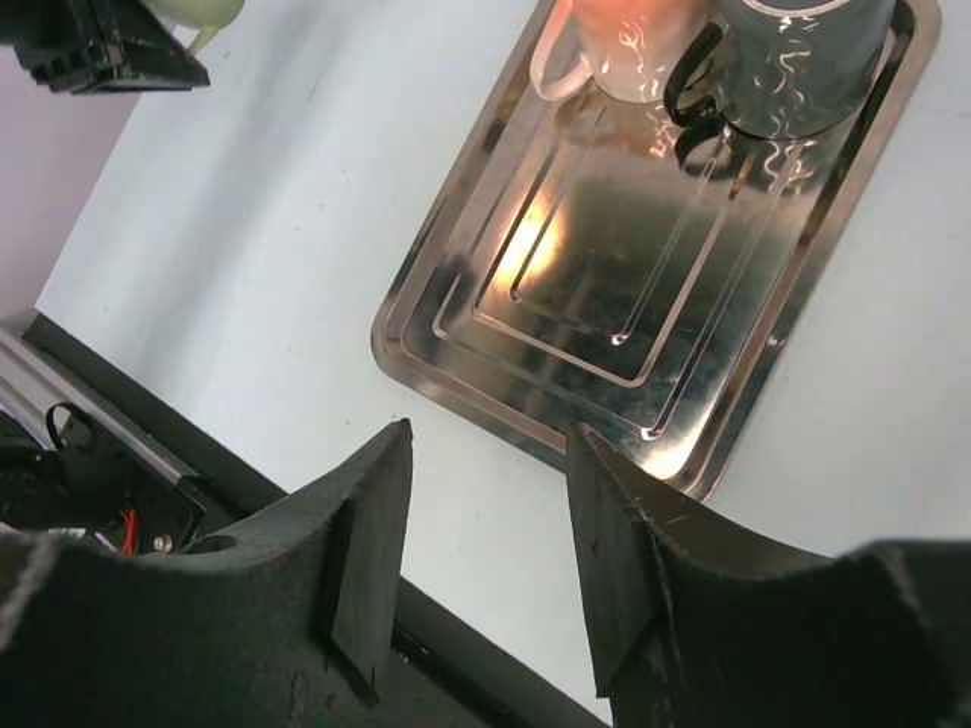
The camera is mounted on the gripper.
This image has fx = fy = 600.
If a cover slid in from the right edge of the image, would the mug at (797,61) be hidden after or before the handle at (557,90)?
Before
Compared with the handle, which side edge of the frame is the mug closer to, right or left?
Right
